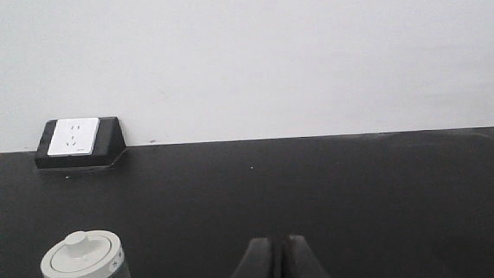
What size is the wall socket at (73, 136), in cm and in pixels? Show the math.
Real span ~ 8.9 cm
Edge pixels: (52, 136), (95, 136)
Span in the image = 95 - 52 = 43 px
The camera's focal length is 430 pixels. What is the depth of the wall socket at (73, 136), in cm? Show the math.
Distance = focal length * real span / span in the image = 430 * 8.9 / 43 = 89.0 cm
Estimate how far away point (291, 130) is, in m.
0.899
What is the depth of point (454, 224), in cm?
59.6
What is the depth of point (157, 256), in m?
0.575
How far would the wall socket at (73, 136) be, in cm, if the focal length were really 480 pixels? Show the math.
Distance = focal length * real span / span in the image = 480 * 8.9 / 43 = 99.3 cm
